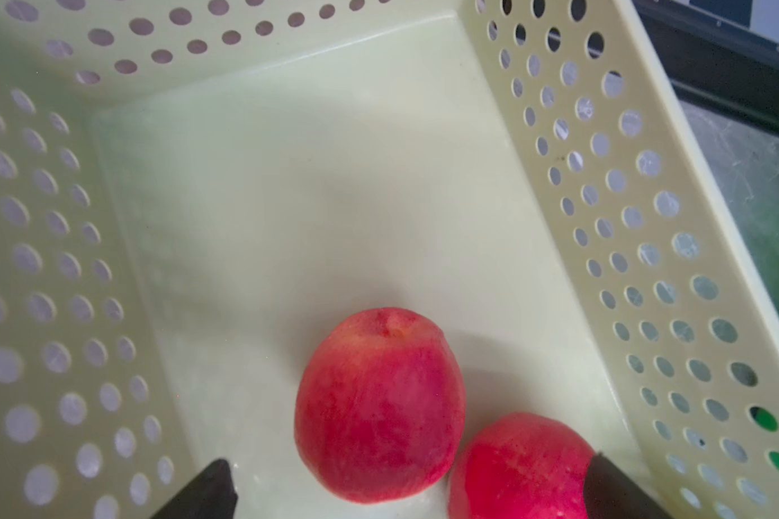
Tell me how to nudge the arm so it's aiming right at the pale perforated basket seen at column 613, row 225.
right by 8.3 centimeters / up by 3.1 centimeters
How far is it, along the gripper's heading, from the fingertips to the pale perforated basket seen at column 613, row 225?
8.4 centimeters
